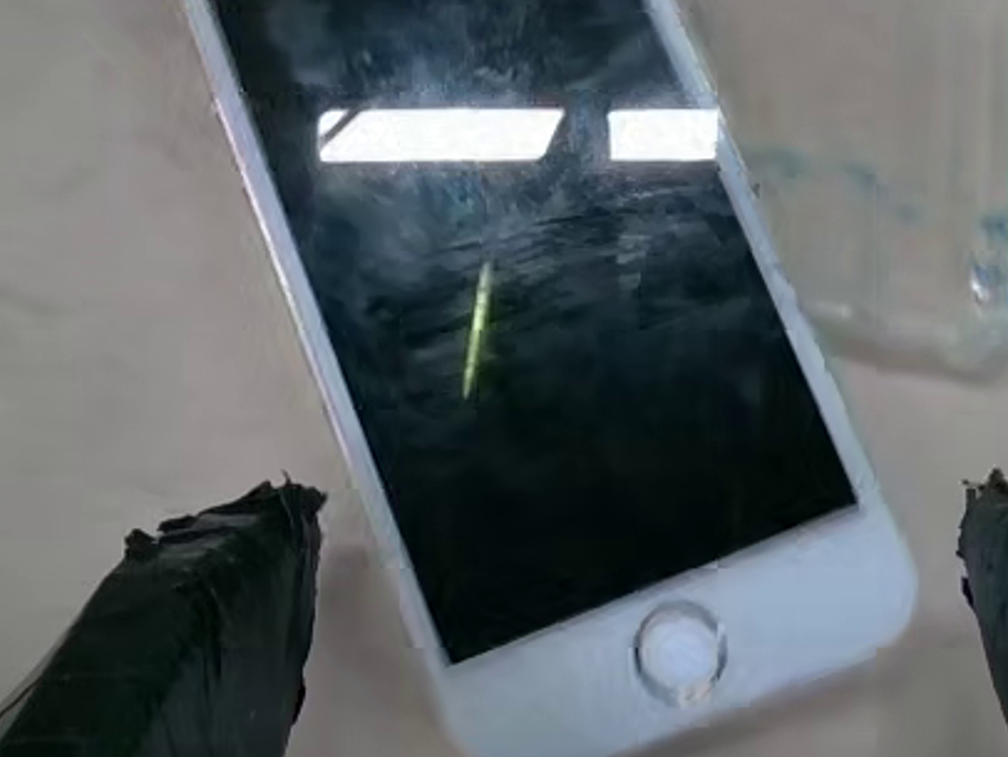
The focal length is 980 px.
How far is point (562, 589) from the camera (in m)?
0.106
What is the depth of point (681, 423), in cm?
11.0
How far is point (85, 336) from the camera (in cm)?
11.6
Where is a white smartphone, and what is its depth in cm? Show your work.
Location: (639, 534)
Opposite edges: (308, 351), (745, 180)
Size in the image = sqrt((745 - 308)^2 + (351 - 180)^2) = 469 px
True size ≈ 5.4 cm
Depth = focal length * true size / size in the image = 980 * 5.4 / 469 = 11.3 cm
